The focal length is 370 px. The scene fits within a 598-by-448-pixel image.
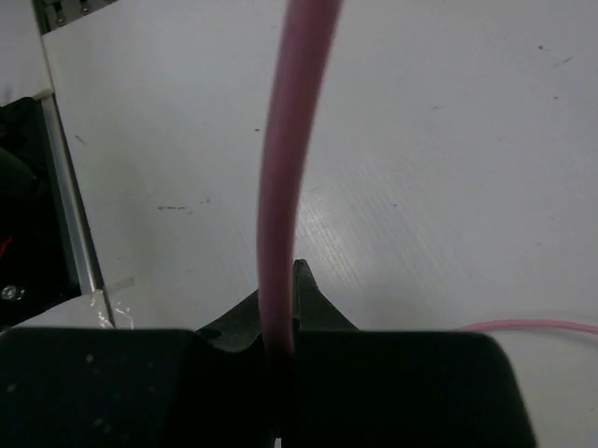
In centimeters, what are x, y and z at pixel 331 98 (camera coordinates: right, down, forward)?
(1.9, -9.7, 28.9)

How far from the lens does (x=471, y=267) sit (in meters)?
0.224

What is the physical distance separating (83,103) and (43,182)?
0.087 m

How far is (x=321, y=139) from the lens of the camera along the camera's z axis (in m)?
0.275

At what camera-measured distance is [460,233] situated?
233mm

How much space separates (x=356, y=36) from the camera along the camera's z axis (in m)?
0.312

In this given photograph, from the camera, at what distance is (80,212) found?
0.911ft

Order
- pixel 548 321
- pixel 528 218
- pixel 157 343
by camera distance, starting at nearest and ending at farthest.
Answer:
pixel 157 343 < pixel 548 321 < pixel 528 218

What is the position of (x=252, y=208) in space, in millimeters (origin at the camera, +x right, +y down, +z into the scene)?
(-38, -9, 259)

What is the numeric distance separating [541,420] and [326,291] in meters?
0.131

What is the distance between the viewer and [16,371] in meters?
0.032

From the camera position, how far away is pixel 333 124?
10.99 inches

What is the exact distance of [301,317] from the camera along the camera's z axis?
3.38 inches

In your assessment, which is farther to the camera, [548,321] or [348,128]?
[348,128]

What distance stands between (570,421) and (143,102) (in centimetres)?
36.7

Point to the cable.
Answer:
(285,177)

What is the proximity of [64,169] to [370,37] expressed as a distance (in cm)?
27.5

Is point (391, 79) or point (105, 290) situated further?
point (391, 79)
